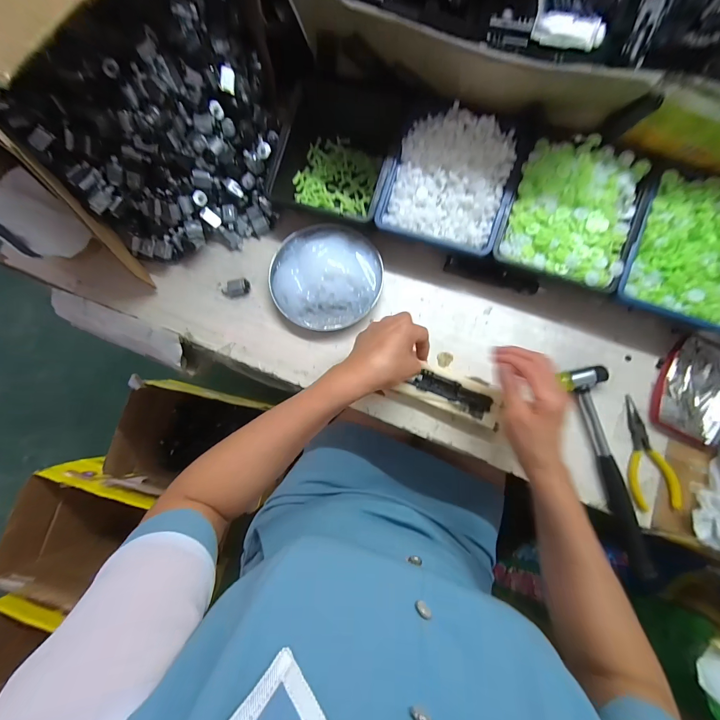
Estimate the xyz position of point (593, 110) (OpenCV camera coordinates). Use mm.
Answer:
(246, -262, 345)

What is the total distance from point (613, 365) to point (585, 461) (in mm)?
126

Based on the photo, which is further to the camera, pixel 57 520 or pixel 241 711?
pixel 57 520

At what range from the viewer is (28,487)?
661 millimetres

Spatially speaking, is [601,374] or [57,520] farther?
[57,520]

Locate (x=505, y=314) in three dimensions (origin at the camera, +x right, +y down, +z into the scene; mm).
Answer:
(189, -60, 428)

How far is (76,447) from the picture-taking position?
1.344 m

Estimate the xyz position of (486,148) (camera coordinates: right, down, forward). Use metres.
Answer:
(0.147, -0.245, 0.380)

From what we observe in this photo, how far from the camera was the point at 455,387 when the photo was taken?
38.8cm

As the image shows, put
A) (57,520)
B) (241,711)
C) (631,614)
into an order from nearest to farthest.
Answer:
(241,711)
(631,614)
(57,520)

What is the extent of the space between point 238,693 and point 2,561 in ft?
2.824

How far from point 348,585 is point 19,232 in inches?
19.41

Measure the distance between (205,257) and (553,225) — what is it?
44.5cm

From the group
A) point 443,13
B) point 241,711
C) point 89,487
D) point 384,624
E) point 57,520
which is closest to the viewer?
point 241,711

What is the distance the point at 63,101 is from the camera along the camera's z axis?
354 millimetres

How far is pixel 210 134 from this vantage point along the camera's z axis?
1.295 ft

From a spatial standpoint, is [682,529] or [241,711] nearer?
[241,711]

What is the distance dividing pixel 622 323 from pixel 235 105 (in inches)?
21.96

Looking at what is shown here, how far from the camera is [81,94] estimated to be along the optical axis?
34.5 centimetres

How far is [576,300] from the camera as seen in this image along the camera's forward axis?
418 mm

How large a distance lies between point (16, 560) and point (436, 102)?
1115mm

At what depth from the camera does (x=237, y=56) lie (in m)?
0.404

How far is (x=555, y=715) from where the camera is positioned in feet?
0.591
